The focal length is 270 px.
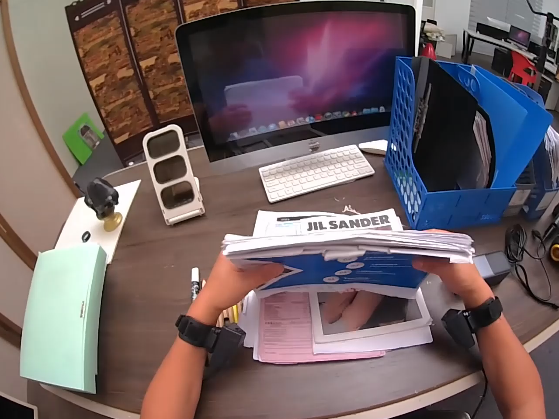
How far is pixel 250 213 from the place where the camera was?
610 millimetres

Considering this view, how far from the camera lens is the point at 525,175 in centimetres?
47.0

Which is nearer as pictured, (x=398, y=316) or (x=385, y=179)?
(x=398, y=316)

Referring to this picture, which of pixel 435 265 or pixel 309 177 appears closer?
pixel 435 265

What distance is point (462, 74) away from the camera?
45.3cm

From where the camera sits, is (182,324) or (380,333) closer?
(182,324)

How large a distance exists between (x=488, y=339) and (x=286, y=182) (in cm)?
54.6

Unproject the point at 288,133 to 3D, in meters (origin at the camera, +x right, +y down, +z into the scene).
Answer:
(0.026, -0.262, 0.900)

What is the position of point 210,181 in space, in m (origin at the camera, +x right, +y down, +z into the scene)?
(-0.193, -0.077, 0.727)

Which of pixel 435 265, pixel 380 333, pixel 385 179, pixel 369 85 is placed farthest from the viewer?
pixel 385 179

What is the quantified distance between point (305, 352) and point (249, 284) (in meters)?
0.153

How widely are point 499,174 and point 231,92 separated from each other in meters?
0.787

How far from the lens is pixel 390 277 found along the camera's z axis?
40.3 cm

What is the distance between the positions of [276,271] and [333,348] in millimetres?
165

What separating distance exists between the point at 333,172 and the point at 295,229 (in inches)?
8.05

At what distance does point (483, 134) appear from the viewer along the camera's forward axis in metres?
0.356

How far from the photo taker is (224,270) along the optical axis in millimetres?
343

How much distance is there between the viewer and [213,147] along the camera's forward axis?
3.047ft

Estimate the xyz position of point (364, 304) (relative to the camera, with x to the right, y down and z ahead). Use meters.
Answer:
(0.142, 0.162, 0.418)

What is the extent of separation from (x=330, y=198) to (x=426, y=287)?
0.302m

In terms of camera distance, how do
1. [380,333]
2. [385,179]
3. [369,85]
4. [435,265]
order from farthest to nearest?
[385,179] > [369,85] > [380,333] > [435,265]

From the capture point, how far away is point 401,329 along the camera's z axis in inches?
14.89

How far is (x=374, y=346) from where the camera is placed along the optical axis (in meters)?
0.364
